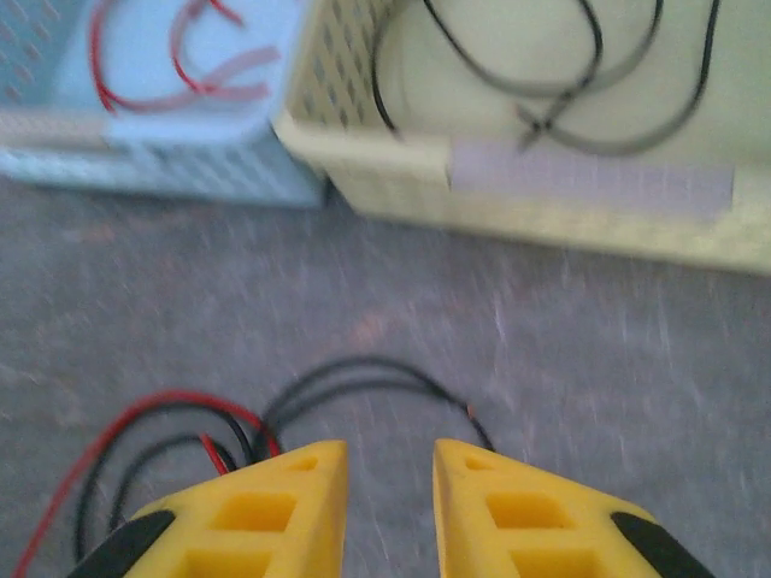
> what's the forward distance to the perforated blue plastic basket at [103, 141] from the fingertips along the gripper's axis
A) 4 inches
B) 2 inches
A
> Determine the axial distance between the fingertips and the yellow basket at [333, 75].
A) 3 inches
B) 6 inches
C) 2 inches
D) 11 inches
B
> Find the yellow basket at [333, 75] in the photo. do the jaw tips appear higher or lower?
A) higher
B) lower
B
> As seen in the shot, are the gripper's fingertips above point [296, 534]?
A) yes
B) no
A
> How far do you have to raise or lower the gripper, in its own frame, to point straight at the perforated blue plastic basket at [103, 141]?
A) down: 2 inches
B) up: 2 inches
B
